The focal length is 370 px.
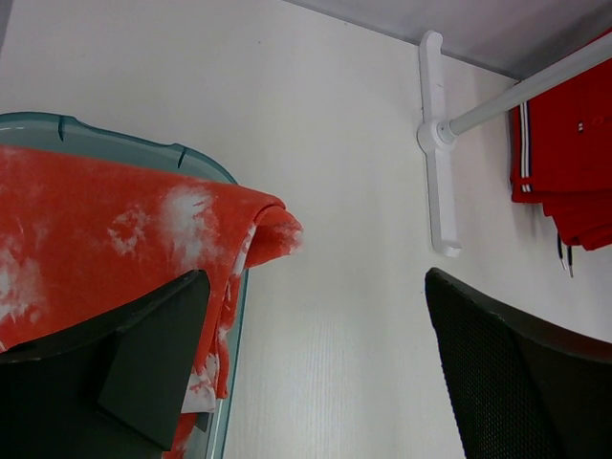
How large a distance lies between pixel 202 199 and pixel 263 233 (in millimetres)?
69

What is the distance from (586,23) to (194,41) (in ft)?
2.063

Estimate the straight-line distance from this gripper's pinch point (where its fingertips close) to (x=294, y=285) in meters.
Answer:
0.293

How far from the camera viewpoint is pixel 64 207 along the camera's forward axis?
0.876 feet

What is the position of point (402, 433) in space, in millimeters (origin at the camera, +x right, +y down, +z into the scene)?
(110, 245, 445)

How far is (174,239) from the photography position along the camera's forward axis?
0.265m

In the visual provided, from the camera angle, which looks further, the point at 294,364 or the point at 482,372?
the point at 294,364

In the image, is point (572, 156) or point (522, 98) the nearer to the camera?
point (522, 98)

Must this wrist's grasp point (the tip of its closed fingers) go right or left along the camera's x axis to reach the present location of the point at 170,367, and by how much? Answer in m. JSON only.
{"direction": "left", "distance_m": 0.044}

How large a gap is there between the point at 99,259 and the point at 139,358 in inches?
8.09

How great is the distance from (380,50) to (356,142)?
178mm

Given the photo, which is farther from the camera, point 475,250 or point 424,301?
point 475,250

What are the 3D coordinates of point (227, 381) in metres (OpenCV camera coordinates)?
(-0.067, 0.121, 0.297)

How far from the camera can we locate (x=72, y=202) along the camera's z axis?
267 millimetres

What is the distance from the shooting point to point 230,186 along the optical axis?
288mm

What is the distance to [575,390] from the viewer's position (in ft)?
0.202

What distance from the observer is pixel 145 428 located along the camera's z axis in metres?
0.098

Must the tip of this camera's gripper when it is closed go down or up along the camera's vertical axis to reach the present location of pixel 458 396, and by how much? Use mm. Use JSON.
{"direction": "down", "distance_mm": 32}

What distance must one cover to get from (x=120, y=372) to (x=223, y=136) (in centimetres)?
39.5

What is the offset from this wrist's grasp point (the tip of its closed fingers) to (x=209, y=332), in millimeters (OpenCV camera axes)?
(-74, 54, 119)

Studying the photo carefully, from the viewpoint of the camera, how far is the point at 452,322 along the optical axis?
0.119 metres

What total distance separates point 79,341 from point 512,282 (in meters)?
0.613

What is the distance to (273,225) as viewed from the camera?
319mm

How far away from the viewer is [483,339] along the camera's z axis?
9.7 centimetres

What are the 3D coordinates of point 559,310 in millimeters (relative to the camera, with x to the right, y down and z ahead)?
(404, 130, 599)

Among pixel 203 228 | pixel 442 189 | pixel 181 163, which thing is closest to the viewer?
pixel 203 228

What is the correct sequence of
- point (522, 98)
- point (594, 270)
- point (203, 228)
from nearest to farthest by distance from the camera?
1. point (203, 228)
2. point (522, 98)
3. point (594, 270)
